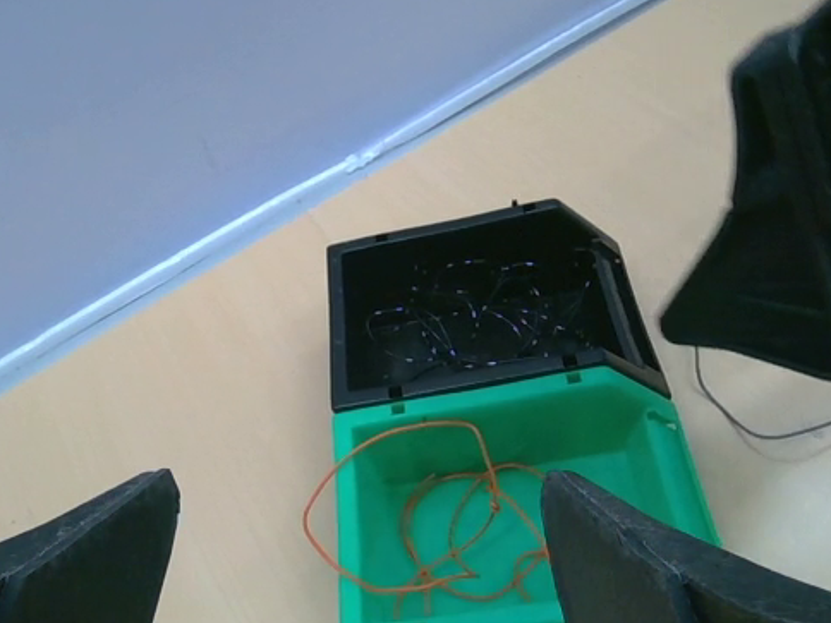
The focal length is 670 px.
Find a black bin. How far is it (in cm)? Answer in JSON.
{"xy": [507, 296], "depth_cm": 42.9}
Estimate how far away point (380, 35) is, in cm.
50.9
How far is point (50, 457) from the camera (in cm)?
46.5
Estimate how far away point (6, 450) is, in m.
0.476
